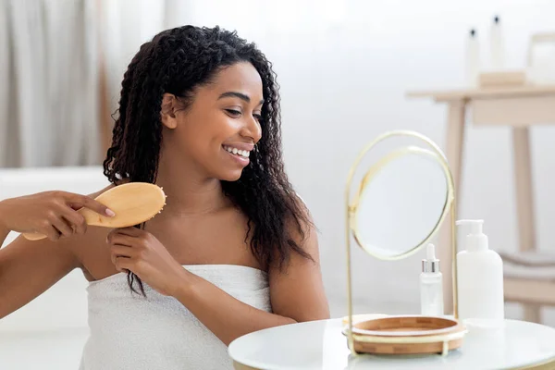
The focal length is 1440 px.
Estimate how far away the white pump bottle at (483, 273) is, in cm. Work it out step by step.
Endpoints: (478, 219), (482, 327)
True size ≈ 14.3 cm
Apparent size = sqrt((482 - 478)^2 + (327 - 219)^2) = 108 px
Distance = focal length * true size / apparent size = 1440 * 14.3 / 108 = 190.7 cm
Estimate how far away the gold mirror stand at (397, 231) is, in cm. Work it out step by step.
Endpoints: (403, 130), (405, 353)
True size ≈ 27.5 cm
Apparent size = sqrt((405 - 403)^2 + (353 - 130)^2) = 223 px
Distance = focal length * true size / apparent size = 1440 * 27.5 / 223 = 177.6 cm
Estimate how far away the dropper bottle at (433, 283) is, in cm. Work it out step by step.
Endpoints: (429, 243), (432, 315)
True size ≈ 9.6 cm
Apparent size = sqrt((432 - 429)^2 + (315 - 243)^2) = 72 px
Distance = focal length * true size / apparent size = 1440 * 9.6 / 72 = 192.0 cm
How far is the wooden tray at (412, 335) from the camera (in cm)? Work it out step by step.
Endpoints: (344, 333), (466, 333)
True size ≈ 14.6 cm
Apparent size = 466 - 344 = 122 px
Distance = focal length * true size / apparent size = 1440 * 14.6 / 122 = 172.3 cm
